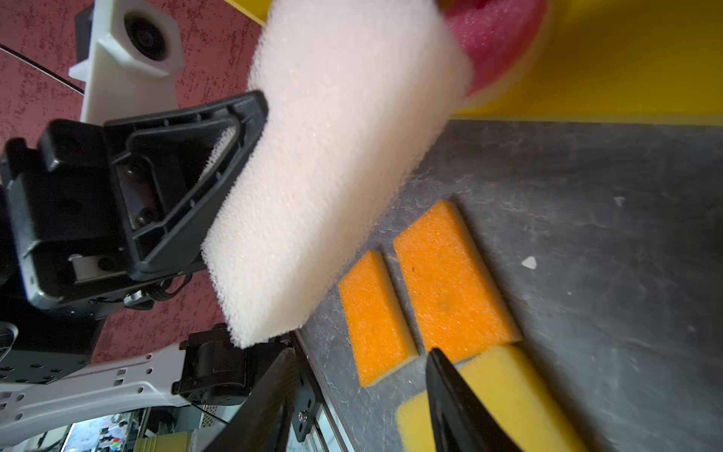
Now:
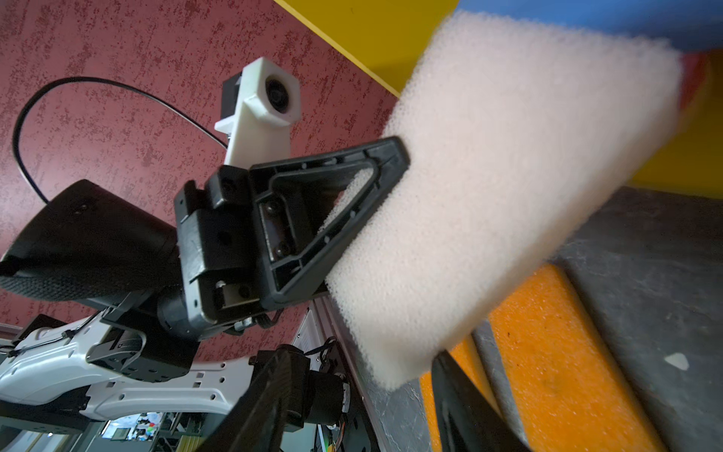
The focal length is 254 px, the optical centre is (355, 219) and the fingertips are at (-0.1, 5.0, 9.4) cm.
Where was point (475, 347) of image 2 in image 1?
[392, 287]
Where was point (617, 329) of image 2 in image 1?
[492, 246]
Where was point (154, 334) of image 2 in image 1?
[28, 323]
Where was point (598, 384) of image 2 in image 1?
[474, 295]
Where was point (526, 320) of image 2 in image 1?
[425, 254]
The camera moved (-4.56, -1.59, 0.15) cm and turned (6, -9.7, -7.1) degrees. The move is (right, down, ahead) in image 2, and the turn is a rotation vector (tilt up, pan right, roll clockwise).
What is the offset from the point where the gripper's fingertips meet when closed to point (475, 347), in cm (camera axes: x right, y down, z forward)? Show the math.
Same point in image 1: (392, 287)
Lens distortion: small
Without the rotation = (392, 287) rotated by (-6, 9.7, 7.1) degrees = (428, 327)
Disparity in x = 428 − 475 = -47 px
Pixels from centre = 428 − 355 = 73 px
Depth = (focal length × move right − pixels from centre × move ahead) ÷ disparity = (254 × (-4.56) − 73 × 0.15) ÷ (-47) = (-1158.24 − 10.95) ÷ (-47) = -1169.19 ÷ (-47) = 24.9 cm
Right of the camera ≈ 11.7 cm
Down from the camera ≈ 11.8 cm
From the fingertips = (right, down, depth) − fingertips = (11.7, 11.8, 24.9) − (-0.1, 5.0, 9.4) = (11.8, 6.8, 15.5) cm
Between the fingers? no
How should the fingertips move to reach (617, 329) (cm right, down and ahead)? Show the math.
Same point in image 1: (492, 246)
Lens distortion: small
Without the rotation = (492, 246) rotated by (-6, 9.7, 7.1) degrees = (551, 300)
Disparity in x = 551 − 617 = -66 px
Pixels from centre = 551 − 355 = 196 px
Depth = (focal length × move right − pixels from centre × move ahead) ÷ disparity = (254 × (-4.56) − 196 × 0.15) ÷ (-66) = (-1158.24 − 29.4) ÷ (-66) = -1187.64 ÷ (-66) = 18.0 cm
Right of the camera ≈ 18.7 cm
Down from the camera ≈ 7.3 cm
From the fingertips = (right, down, depth) − fingertips = (18.7, 7.3, 18.0) − (-0.1, 5.0, 9.4) = (18.8, 2.3, 8.6) cm
Between the fingers? no
